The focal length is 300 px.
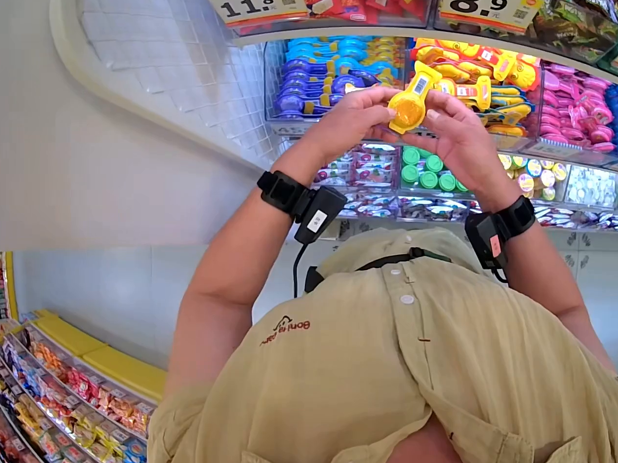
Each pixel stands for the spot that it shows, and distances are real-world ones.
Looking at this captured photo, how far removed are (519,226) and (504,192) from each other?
0.043 metres

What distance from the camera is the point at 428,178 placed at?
0.619m

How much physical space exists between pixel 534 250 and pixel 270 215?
0.993ft

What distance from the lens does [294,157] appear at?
320 mm

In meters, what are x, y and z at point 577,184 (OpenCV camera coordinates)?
(0.685, -0.121, 0.536)

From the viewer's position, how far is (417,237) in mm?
424

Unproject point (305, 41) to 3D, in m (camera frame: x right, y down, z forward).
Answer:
(-0.017, -0.337, 0.457)

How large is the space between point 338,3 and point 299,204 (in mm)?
223

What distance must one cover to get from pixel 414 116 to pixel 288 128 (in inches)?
8.55

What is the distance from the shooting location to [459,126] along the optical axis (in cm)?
28.4

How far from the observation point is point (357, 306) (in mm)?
210

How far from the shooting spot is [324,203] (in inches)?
13.07

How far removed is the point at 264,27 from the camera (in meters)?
0.271

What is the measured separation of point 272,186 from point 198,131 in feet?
0.324

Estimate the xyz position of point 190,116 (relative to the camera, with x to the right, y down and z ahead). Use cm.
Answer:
(-12.3, -11.5, 27.3)

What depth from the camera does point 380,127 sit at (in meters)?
0.356

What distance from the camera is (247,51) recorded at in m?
0.375
